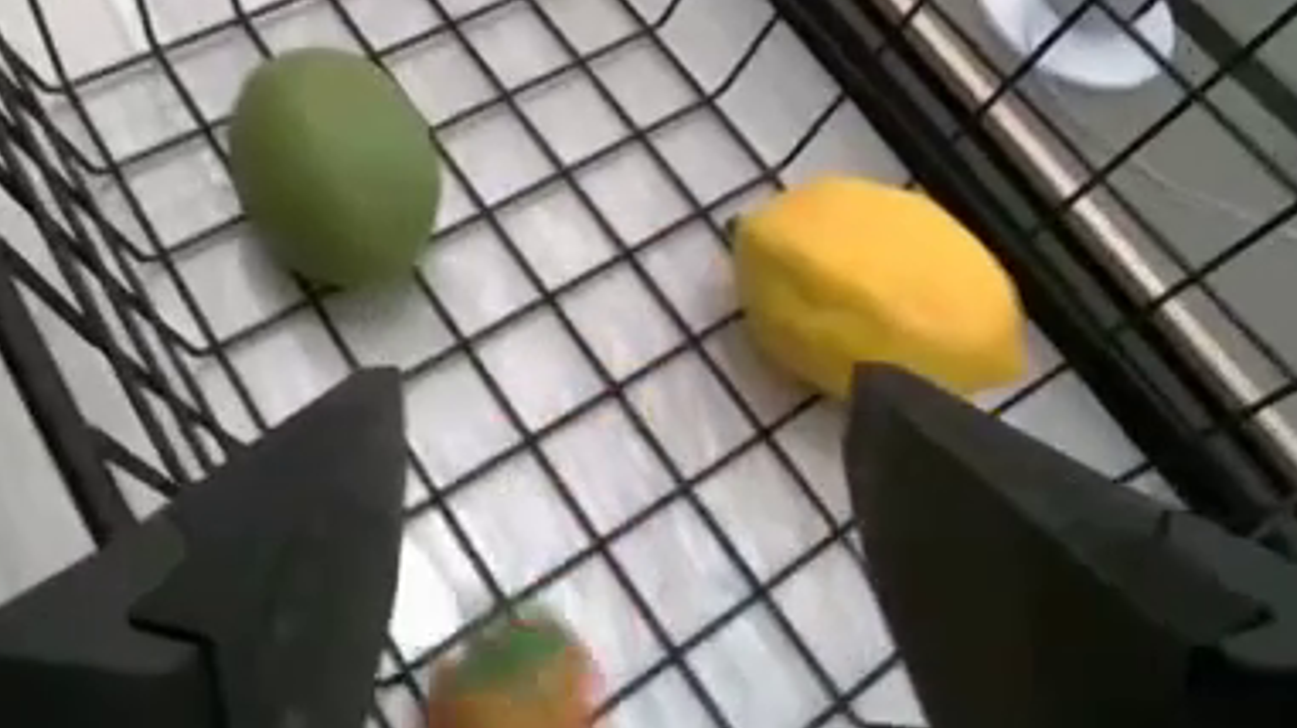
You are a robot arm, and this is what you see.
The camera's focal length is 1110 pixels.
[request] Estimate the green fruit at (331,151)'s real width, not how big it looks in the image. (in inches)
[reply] 1.8 inches
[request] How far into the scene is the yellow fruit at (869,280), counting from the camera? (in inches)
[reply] 9.9 inches
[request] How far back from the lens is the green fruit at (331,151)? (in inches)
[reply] 9.8 inches
